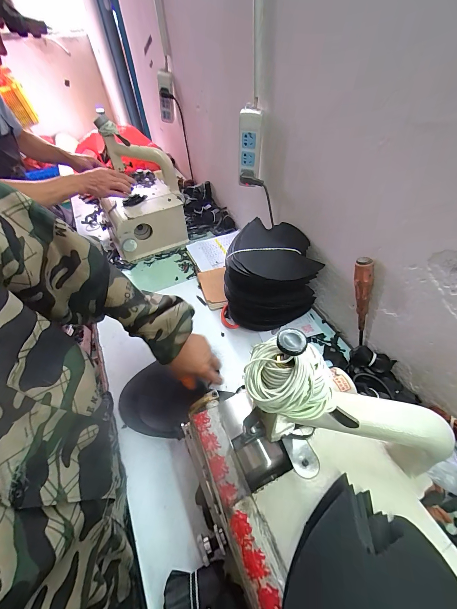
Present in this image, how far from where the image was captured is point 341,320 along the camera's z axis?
2.079 ft

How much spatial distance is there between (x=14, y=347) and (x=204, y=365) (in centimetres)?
28.5

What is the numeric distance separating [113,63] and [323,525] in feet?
9.156

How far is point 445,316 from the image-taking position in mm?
401

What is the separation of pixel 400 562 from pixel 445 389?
287 mm

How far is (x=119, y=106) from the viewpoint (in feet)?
7.324

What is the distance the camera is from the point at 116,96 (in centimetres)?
219.2

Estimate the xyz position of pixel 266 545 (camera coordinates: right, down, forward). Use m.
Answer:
(0.042, 0.265, 0.290)

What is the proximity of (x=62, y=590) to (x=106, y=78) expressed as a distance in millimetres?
2924

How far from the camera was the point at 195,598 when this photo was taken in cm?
33.1

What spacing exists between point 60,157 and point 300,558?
1.239m

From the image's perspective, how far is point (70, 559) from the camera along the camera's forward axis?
250mm

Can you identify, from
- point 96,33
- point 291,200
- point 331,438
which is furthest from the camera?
point 96,33

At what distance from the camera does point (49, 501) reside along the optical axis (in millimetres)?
240

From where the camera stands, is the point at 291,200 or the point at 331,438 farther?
the point at 291,200

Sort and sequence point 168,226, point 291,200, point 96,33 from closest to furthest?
point 291,200 → point 168,226 → point 96,33

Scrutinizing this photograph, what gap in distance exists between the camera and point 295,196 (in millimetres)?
729

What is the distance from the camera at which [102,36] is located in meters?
1.876

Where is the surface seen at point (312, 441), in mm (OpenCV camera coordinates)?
(115, 186, 358)

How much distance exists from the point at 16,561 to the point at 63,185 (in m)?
0.830

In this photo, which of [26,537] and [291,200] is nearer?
[26,537]

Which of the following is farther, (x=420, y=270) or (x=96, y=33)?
(x=96, y=33)

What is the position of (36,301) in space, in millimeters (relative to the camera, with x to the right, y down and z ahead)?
(-222, -4, 304)
